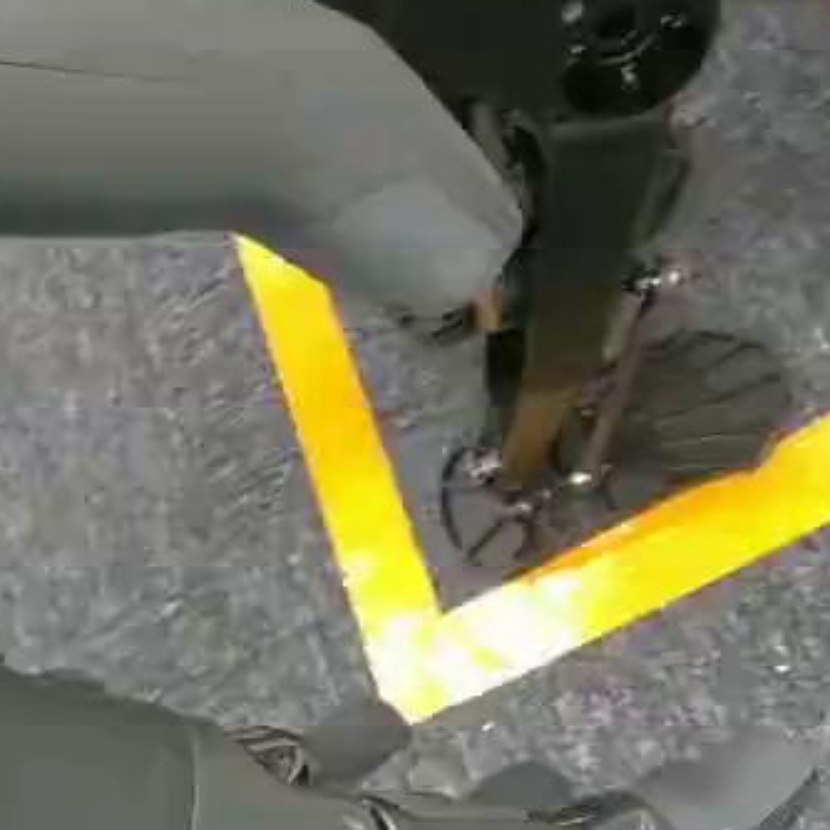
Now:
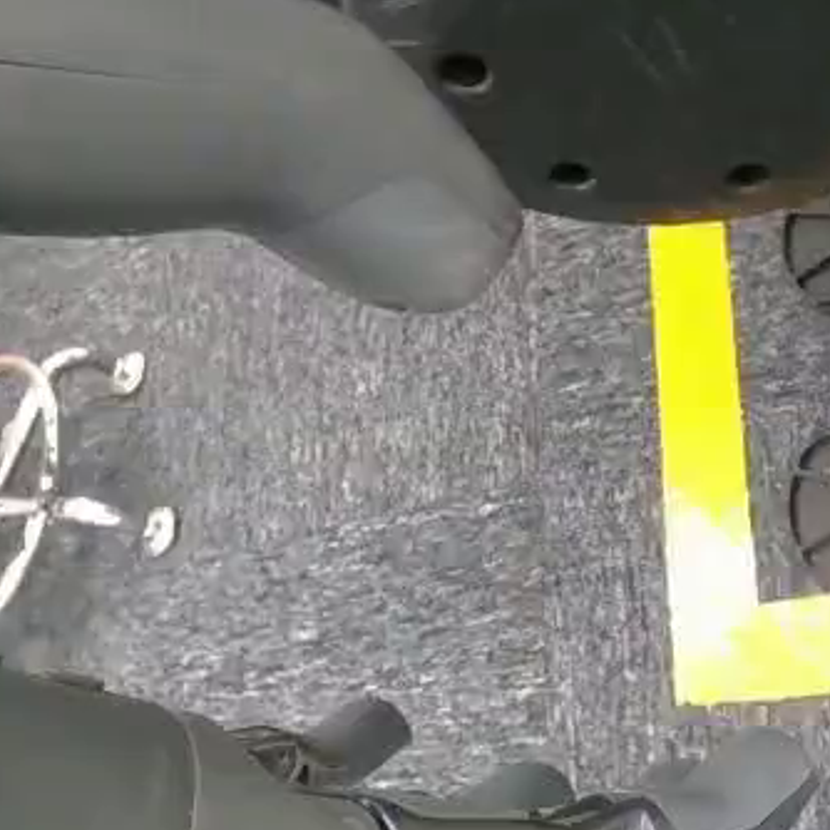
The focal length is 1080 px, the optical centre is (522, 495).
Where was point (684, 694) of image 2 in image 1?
[406, 716]
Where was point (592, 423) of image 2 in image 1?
[251, 499]
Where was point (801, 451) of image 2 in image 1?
[443, 468]
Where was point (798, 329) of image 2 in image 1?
[414, 365]
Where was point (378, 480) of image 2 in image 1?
[53, 615]
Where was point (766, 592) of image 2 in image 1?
[446, 603]
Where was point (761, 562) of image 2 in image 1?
[435, 578]
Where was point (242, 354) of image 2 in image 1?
out of view
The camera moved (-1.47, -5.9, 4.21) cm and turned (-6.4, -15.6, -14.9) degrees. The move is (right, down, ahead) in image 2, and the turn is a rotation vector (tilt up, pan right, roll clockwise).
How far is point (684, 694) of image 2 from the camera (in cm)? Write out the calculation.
In image 1: (406, 716)
Lens distortion: small
Without the rotation = (406, 716) rotated by (6.4, 15.6, 14.9) degrees = (662, 595)
Parallax in y = 595 − 694 = -99 px
Pixels from centre = 595 − 495 = 100 px
Depth = (focal length × move down − pixels from centre × move ahead) ÷ parallax = (1080 × (-5.9) − 100 × 4.21) ÷ (-99) = (-6372 − 421) ÷ (-99) = -6793 ÷ (-99) = 68.6 cm
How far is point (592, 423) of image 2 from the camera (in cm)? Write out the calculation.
In image 1: (251, 499)
Lens distortion: small
Without the rotation = (251, 499) rotated by (6.4, 15.6, 14.9) degrees = (570, 349)
Parallax in y = 349 − 423 = -74 px
Pixels from centre = 349 − 495 = -146 px
Depth = (focal length × move down − pixels from centre × move ahead) ÷ parallax = (1080 × (-5.9) − (-146) × 4.21) ÷ (-74) = (-6372 − (-614.66)) ÷ (-74) = -5757.34 ÷ (-74) = 77.8 cm
